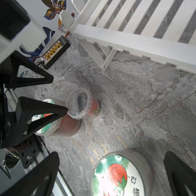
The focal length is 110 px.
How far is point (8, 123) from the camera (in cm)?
14.3
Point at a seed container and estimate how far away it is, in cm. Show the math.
Pixel: (80, 103)
Edge pixels: (80, 88), (84, 118)
Apparent size = √((84 - 80)² + (118 - 88)²) = 30 px
True size ≈ 6.8 cm
Distance from the camera = focal length · true size / apparent size = 110 · 6.8 / 30 = 24.9 cm
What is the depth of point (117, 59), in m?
0.334
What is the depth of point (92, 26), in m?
0.194
